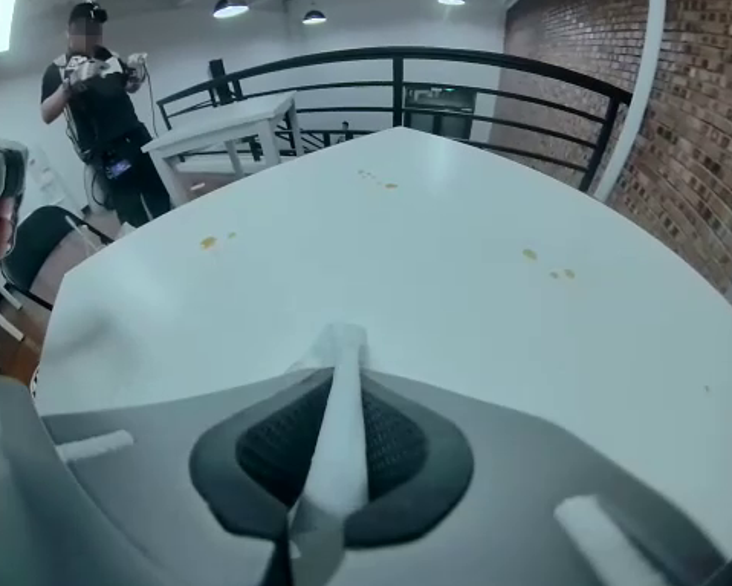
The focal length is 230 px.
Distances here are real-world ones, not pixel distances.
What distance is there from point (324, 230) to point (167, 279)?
144 mm

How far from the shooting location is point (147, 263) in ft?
0.540

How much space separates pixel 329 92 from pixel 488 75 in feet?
12.293

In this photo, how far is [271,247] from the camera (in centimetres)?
17.5

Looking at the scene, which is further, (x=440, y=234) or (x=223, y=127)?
(x=223, y=127)

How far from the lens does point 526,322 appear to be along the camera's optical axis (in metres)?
0.130

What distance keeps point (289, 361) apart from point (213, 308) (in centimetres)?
7.1

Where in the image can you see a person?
(103, 100)

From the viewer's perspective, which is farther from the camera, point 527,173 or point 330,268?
point 527,173

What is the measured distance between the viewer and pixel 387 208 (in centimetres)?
20.3

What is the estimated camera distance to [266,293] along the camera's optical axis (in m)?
0.147

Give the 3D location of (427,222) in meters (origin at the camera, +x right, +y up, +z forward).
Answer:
(0.054, 0.059, 0.189)

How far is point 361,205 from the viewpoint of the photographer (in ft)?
0.679

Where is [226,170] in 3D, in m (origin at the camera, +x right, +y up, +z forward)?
(-1.419, 1.219, 1.866)

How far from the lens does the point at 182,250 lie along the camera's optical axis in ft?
0.576

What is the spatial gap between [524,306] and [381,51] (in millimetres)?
1661

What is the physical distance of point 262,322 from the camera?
0.440 feet

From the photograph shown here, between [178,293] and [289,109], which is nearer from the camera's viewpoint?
[178,293]

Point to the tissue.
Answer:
[340,430]
